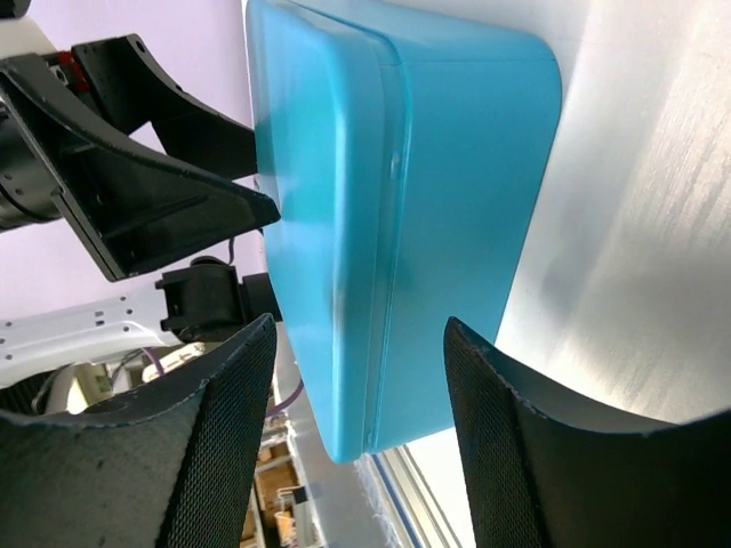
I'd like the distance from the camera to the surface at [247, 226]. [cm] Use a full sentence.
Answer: The camera sees the surface at [247, 226] at a depth of 22.4 cm.
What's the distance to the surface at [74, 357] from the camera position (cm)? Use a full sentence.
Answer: From the lens, the surface at [74, 357] is about 45.1 cm away.
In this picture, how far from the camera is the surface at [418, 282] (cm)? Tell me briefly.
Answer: The scene depth at the surface at [418, 282] is 15.2 cm.
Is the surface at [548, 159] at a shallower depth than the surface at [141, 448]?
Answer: no
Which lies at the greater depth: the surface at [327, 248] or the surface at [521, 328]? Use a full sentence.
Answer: Of the pair the surface at [327, 248] and the surface at [521, 328], the one farther out is the surface at [521, 328].
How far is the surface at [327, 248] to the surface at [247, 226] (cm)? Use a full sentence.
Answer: The 3D distance between the surface at [327, 248] and the surface at [247, 226] comes to 9.1 cm.
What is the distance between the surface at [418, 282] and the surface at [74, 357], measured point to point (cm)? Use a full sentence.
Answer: From the surface at [418, 282] to the surface at [74, 357] it is 44.3 cm.
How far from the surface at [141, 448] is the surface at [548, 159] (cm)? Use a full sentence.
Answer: The distance separating the surface at [548, 159] and the surface at [141, 448] is roughly 14.0 cm.
